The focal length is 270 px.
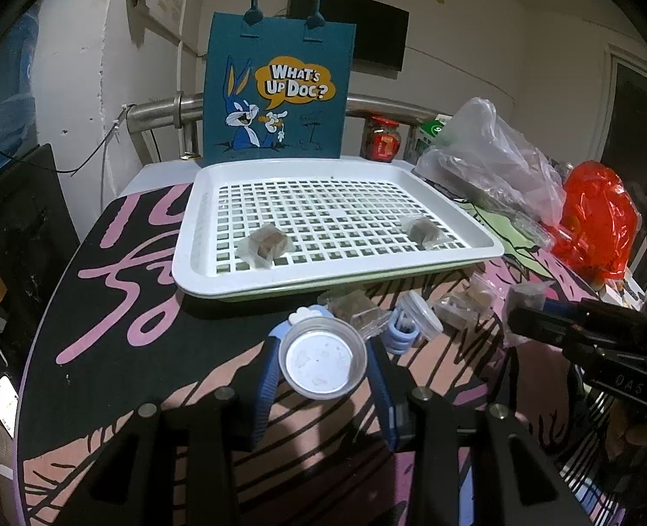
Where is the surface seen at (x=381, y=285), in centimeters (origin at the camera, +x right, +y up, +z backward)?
(5.0, -1.9, -22.4)

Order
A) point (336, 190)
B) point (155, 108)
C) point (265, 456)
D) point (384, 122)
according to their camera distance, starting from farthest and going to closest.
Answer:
point (384, 122) > point (155, 108) > point (336, 190) > point (265, 456)

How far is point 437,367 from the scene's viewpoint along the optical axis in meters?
0.16

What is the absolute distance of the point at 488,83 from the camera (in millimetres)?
1542

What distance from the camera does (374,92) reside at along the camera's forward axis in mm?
1463

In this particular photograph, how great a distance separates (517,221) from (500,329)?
0.29m

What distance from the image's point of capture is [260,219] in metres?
0.27

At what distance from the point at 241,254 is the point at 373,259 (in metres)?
0.11

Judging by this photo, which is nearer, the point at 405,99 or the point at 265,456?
the point at 265,456

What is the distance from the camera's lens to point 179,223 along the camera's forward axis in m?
0.27

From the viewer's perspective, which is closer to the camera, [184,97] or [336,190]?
[336,190]

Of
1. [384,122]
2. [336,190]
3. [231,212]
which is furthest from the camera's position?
[384,122]

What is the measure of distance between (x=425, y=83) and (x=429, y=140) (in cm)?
147.8

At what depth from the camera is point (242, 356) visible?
0.509ft

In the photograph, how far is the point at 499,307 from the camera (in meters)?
0.22

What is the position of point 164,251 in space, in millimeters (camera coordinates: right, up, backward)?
(-155, 13, -226)

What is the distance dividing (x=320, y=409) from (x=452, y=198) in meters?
0.43

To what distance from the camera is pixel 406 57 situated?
1327 millimetres

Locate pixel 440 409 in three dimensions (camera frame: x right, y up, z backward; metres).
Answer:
(0.036, -0.045, -0.066)

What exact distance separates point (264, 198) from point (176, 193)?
0.13 metres

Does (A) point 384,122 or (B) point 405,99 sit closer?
(A) point 384,122

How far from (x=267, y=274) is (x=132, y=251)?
0.17 m

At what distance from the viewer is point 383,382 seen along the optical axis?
0.275ft
